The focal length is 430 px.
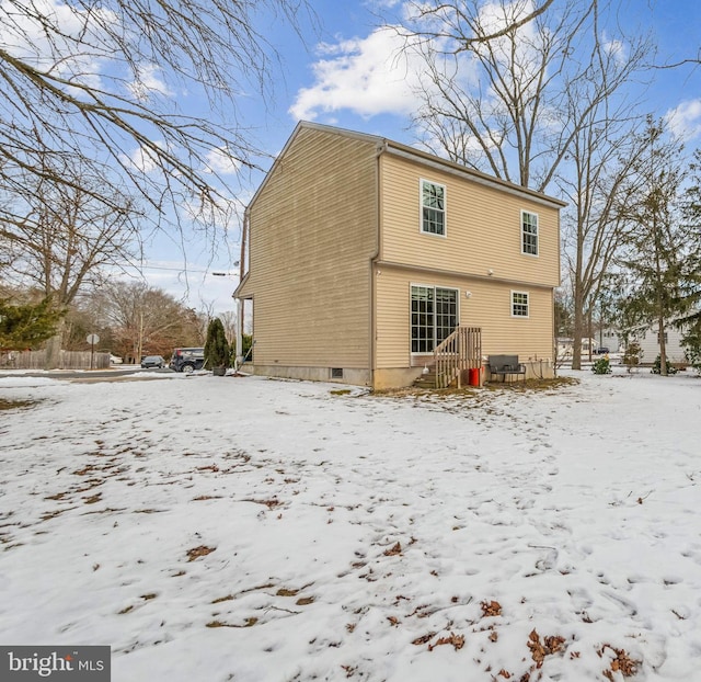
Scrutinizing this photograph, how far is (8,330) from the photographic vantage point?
9078 millimetres

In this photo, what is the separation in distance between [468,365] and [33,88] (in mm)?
10603

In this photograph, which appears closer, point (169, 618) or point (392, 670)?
point (392, 670)

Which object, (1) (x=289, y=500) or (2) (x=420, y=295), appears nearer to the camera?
(1) (x=289, y=500)

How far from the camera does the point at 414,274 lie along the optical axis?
11781mm

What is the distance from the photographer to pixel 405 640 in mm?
1980

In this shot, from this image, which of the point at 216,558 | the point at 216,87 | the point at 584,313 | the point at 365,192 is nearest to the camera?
the point at 216,558

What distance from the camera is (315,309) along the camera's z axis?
42.3 ft

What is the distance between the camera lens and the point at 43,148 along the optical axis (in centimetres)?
336

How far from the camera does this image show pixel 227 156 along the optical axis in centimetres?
332

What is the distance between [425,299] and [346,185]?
3.91 m

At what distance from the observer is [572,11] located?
317cm

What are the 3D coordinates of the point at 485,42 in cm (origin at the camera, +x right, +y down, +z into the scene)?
(101, -222, 317)

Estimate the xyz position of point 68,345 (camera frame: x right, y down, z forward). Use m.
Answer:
(-23.56, 0.41, 35.59)

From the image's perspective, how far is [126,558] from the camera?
2787 millimetres

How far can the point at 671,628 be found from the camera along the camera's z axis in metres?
2.00

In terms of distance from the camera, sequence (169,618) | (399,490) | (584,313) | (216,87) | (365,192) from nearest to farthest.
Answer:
(169,618)
(216,87)
(399,490)
(365,192)
(584,313)

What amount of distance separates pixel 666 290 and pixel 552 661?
1960 cm

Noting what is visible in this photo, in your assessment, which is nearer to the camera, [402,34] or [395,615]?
[395,615]

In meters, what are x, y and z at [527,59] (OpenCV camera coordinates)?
(7.52, -11.95, 18.12)

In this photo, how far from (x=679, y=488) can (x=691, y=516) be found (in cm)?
74

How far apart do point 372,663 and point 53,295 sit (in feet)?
32.9

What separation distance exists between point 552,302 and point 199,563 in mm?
15970
